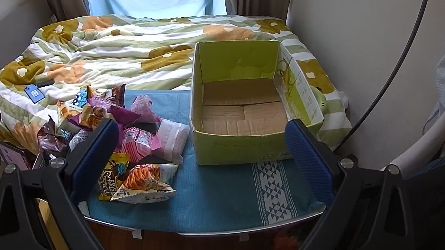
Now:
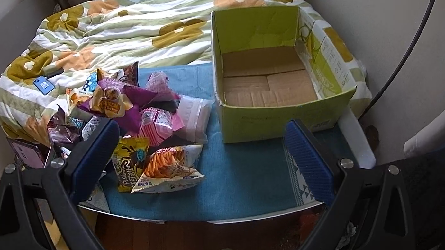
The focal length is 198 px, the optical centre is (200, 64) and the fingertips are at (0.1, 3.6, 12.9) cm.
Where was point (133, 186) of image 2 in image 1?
[112, 195]
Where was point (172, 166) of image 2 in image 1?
[147, 180]
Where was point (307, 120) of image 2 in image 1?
[274, 148]
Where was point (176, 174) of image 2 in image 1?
[151, 187]
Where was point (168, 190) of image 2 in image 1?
[143, 202]
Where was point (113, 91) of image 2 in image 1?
[101, 110]
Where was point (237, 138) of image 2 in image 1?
[209, 161]
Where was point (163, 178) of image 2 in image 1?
[139, 190]
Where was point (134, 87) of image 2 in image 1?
[120, 108]
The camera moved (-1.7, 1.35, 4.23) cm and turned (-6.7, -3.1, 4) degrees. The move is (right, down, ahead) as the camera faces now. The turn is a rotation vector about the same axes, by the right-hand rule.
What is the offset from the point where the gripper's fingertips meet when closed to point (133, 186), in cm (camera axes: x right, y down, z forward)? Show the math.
Match in image 1: (112, 195)
Lens distortion: too large to triangulate
Estimated depth ~ 27.8 cm
Right of the camera ~ -11.5 cm
Down from the camera ~ 20.9 cm
From the fingertips = (right, down, depth) - fingertips = (-11.5, 20.9, 27.8) - (0.1, 3.6, 12.9) = (-11.6, 17.3, 14.9) cm
Would the fingertips close on that exact spot? no
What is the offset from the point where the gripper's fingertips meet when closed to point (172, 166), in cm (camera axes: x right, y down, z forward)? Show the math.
Match in image 1: (147, 180)
Lens distortion: too large to triangulate
Estimated depth ~ 26.4 cm
Right of the camera ~ -4.2 cm
Down from the camera ~ 15.2 cm
From the fingertips = (right, down, depth) - fingertips = (-4.2, 15.2, 26.4) - (0.1, 3.6, 12.9) = (-4.3, 11.6, 13.5) cm
Would the fingertips close on that exact spot? no
